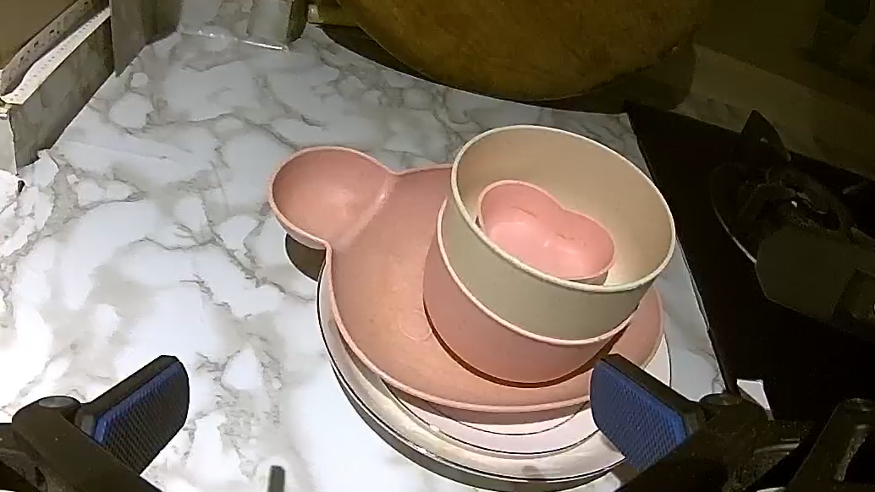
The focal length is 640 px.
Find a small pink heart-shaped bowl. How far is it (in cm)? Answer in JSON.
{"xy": [547, 231], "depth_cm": 33.0}
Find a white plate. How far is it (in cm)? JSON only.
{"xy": [483, 455], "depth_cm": 28.2}
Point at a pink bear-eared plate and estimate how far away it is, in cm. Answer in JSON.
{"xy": [365, 239], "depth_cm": 34.7}
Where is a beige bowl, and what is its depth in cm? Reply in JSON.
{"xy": [534, 273], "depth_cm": 24.7}
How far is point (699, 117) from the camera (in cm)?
67.3
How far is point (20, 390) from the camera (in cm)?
27.0
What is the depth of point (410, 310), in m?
0.334
